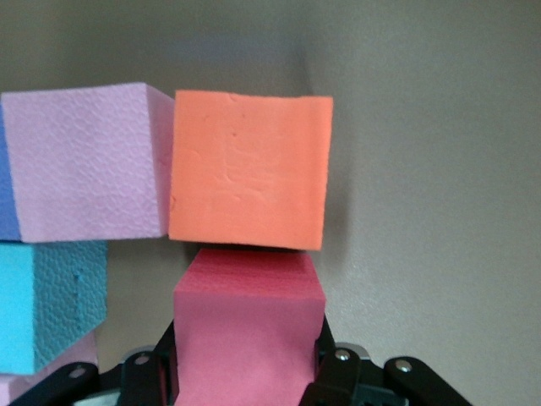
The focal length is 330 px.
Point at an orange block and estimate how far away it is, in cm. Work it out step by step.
Position in the image: (250, 174)
Opposite edges: (171, 166), (327, 174)
Apparent span = sqrt((327 - 171)**2 + (174 - 166)**2) = 156 px
Real span ~ 6.1 cm
Distance from the camera = focal length * real span / apparent span = 330 * 6.1 / 156 = 12.9 cm
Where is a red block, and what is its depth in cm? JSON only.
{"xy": [250, 338], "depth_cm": 12.2}
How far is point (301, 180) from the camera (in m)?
0.125
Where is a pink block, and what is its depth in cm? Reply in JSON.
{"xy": [84, 165], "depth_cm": 12.5}
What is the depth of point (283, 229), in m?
0.127
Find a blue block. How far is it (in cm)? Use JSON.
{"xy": [47, 300], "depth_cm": 14.9}
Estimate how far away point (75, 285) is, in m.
0.168
